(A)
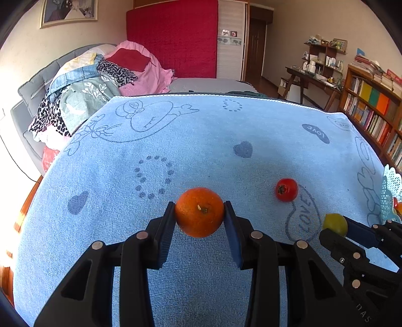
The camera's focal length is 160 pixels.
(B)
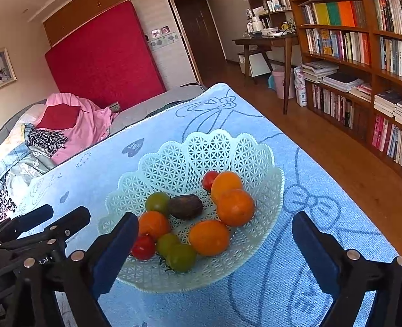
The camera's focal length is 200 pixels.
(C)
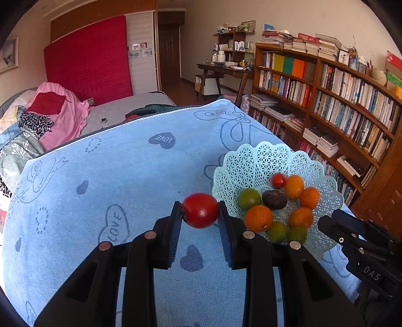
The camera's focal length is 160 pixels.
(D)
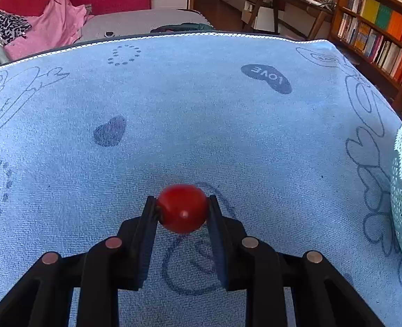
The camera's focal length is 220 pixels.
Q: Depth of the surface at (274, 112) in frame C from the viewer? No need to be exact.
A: It's about 1481 mm away.
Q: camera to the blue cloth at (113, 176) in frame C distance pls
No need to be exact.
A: Its depth is about 276 mm.
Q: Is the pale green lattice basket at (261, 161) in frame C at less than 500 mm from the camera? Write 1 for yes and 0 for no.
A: 1
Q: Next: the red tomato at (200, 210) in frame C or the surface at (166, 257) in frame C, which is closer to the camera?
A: The closer one is the surface at (166, 257) in frame C.
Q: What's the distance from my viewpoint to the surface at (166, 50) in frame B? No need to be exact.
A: It's about 2952 mm away.
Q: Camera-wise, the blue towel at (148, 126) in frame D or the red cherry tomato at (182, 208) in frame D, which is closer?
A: That would be the red cherry tomato.
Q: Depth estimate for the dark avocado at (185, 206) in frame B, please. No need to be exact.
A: That's 224 mm.
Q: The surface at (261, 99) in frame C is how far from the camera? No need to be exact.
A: Close to 1536 mm.
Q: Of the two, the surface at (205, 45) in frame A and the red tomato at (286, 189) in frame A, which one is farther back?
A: the surface at (205, 45) in frame A
